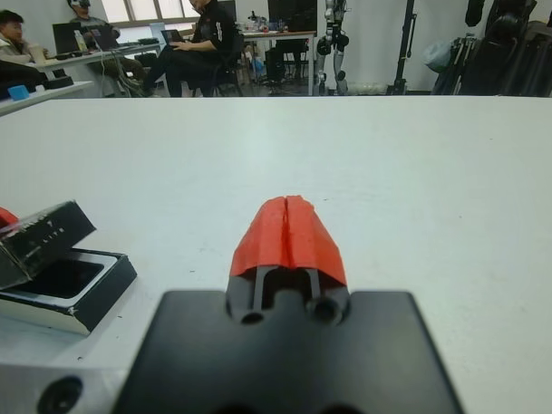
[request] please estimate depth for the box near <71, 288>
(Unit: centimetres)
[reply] Approx. 16.1 centimetres.
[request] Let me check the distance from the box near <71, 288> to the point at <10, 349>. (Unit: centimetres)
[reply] Approx. 4.6 centimetres.
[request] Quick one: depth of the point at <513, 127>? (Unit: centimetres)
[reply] Approx. 40.7 centimetres.
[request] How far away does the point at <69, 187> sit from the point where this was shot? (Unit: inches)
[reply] Approx. 12.9 inches.
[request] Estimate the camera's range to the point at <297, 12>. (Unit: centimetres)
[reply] Approx. 281.2 centimetres.
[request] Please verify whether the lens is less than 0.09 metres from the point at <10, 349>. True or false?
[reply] False.
